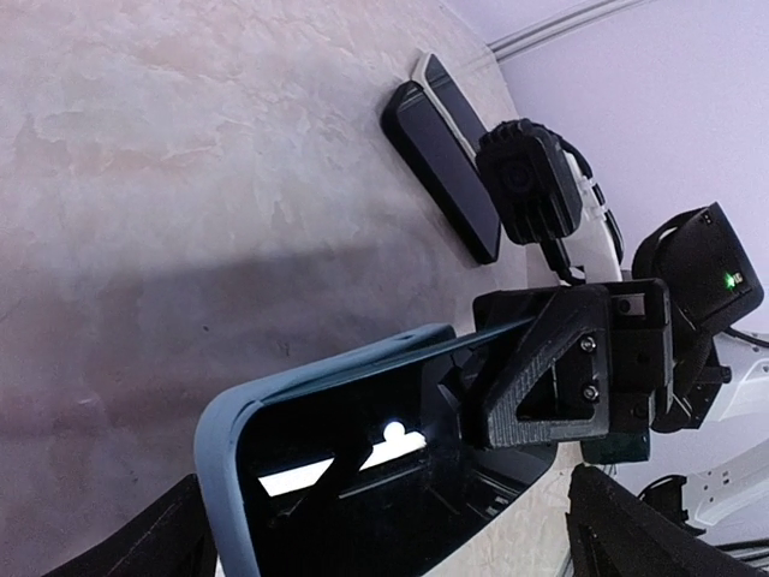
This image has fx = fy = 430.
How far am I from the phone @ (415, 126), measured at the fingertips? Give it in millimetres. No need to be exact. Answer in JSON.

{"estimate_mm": 249}

